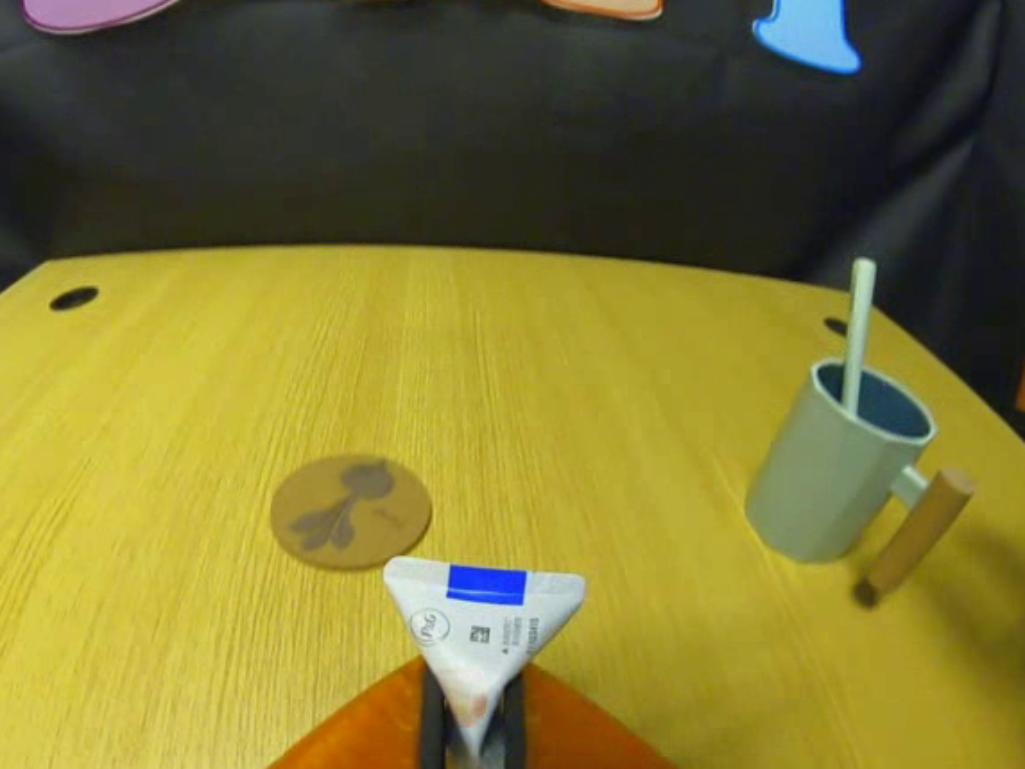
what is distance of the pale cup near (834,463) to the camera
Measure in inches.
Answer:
9.4 inches
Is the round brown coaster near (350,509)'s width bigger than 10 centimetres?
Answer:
no
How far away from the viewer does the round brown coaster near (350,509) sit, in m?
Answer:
0.284 metres
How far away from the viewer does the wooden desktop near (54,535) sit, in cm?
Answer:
24.3 centimetres
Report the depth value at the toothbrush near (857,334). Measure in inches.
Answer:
9.8 inches
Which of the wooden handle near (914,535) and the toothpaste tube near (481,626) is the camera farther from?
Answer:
the wooden handle
